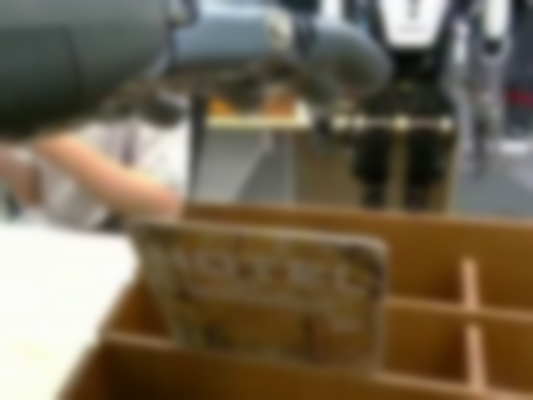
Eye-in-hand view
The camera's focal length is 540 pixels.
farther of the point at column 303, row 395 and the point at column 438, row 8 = point at column 438, row 8
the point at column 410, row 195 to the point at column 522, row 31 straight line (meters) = 2.75
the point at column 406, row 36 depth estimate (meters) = 1.73
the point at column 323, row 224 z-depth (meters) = 0.16
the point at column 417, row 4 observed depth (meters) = 1.71
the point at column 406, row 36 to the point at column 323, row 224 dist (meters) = 1.70
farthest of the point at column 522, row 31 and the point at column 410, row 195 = point at column 522, row 31
